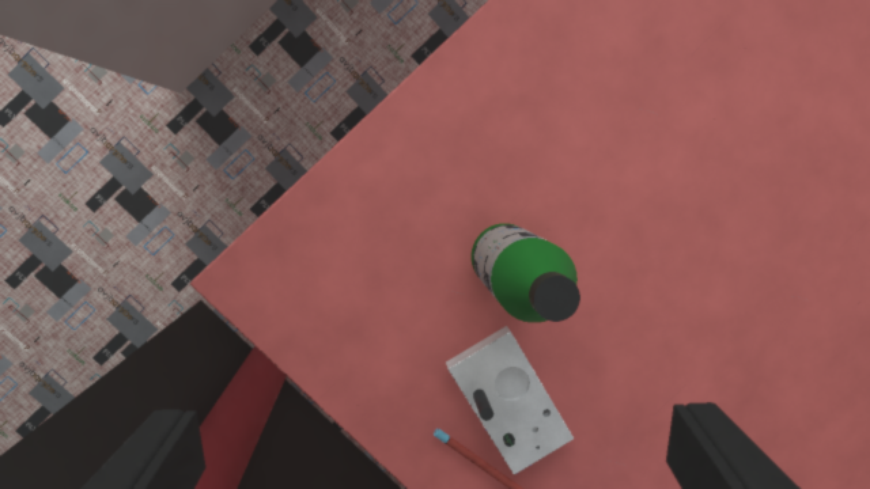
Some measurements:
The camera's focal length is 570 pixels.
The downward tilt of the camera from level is 80 deg.
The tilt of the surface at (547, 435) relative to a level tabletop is 0 deg.
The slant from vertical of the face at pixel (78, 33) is 0 deg.
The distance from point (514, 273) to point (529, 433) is 21 centimetres.
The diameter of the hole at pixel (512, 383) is 3 centimetres.
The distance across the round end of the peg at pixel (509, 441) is 1 centimetre.
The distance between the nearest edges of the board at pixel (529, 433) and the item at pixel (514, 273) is 4 centimetres.
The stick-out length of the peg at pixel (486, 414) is 4 centimetres.
